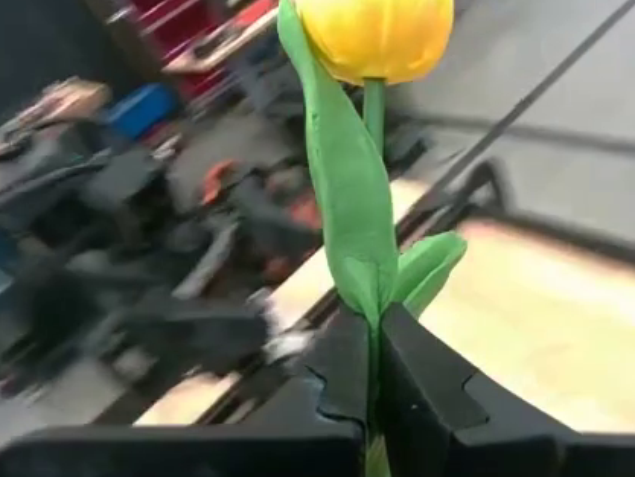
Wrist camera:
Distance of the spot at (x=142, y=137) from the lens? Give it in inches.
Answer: 153.6 inches
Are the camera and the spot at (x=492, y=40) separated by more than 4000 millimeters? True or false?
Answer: false
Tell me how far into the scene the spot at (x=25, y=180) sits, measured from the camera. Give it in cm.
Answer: 32.6 centimeters
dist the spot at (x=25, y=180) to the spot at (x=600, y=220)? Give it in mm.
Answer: 1748 millimeters
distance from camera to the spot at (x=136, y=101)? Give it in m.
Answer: 3.800 meters
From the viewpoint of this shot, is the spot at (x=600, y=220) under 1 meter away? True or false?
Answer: false
